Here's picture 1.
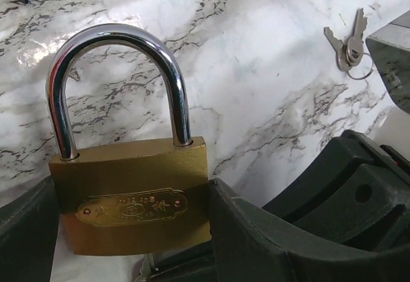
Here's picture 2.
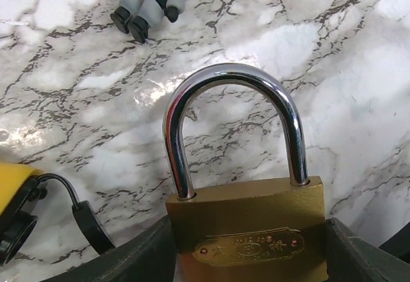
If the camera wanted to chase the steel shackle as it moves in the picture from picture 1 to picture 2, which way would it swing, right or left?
right
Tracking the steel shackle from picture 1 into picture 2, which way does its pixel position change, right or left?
right
